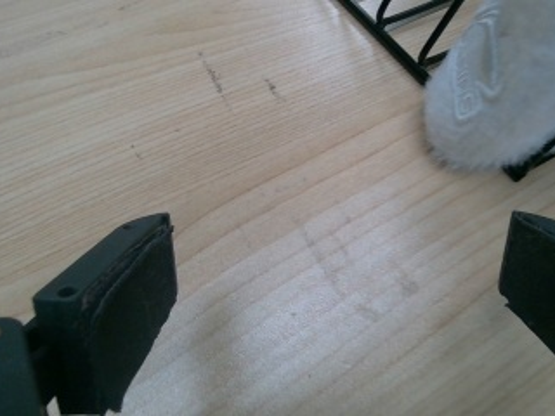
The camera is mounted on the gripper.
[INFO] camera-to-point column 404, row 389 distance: 0.106 meters.
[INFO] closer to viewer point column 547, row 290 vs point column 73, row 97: Point column 547, row 290.
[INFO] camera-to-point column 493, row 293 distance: 0.117 meters.
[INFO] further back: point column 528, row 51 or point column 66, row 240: Point column 66, row 240.
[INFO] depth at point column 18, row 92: 0.173 meters.
